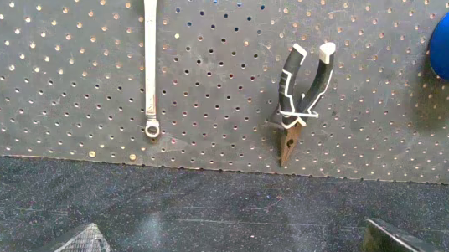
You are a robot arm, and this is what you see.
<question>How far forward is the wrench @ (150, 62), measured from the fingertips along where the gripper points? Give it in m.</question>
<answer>0.234 m</answer>
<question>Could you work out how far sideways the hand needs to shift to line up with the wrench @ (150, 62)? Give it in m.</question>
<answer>0.099 m left</answer>
